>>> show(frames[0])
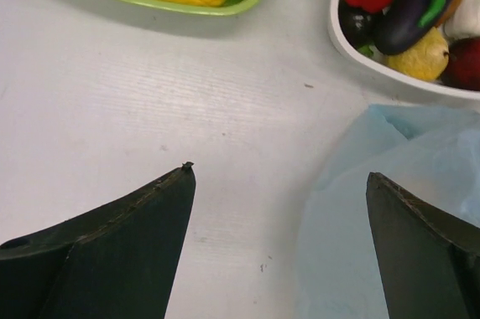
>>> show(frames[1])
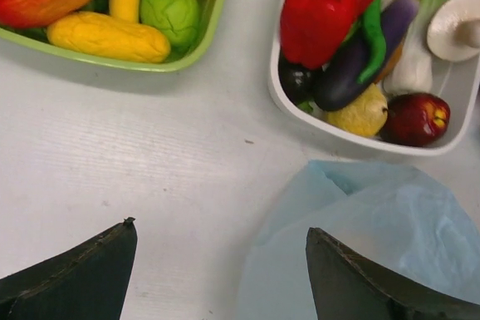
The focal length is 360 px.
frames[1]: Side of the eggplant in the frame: right.
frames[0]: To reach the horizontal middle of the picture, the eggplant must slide left.
